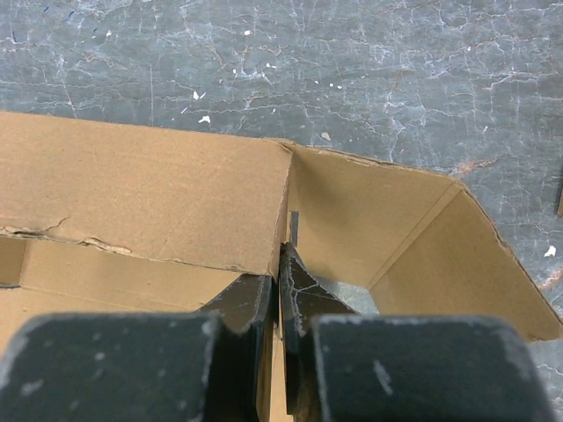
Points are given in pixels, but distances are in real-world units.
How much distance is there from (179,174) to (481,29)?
306 millimetres

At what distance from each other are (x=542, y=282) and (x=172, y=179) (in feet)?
0.993

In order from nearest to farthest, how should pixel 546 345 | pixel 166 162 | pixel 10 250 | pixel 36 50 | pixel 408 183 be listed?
1. pixel 166 162
2. pixel 408 183
3. pixel 546 345
4. pixel 10 250
5. pixel 36 50

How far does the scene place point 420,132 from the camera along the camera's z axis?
0.295 meters

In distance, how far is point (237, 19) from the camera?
31.8cm

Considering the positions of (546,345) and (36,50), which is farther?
(36,50)

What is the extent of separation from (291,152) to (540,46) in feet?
0.940

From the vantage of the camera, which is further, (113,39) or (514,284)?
(113,39)

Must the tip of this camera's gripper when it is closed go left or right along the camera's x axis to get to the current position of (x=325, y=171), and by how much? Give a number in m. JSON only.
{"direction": "right", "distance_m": 0.022}

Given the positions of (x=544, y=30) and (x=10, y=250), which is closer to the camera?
(x=544, y=30)

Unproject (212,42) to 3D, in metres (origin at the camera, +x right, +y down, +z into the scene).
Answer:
(-0.064, -0.159, 0.319)

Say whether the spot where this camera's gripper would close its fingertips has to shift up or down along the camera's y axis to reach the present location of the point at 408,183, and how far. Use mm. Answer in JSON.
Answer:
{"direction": "up", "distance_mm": 30}

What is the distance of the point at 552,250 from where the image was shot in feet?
0.912

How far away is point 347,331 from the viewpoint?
0.033 m

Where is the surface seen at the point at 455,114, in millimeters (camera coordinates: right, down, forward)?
(149, -84, 293)

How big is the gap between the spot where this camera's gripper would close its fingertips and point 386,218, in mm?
74

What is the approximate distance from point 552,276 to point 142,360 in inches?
13.43

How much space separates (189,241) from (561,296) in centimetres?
31.0

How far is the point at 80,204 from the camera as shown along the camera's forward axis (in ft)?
0.386

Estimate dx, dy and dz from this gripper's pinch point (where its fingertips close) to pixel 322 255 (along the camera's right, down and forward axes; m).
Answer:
(0.033, 0.016, 0.110)

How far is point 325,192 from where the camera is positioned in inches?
6.90

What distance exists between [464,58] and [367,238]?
196 mm

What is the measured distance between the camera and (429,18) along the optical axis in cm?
30.0

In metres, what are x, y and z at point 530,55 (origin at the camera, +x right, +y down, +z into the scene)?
(0.212, -0.133, 0.289)

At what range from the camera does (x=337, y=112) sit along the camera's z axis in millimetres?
303

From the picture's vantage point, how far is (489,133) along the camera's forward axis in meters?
0.289

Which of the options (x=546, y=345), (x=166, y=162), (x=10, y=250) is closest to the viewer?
(x=166, y=162)
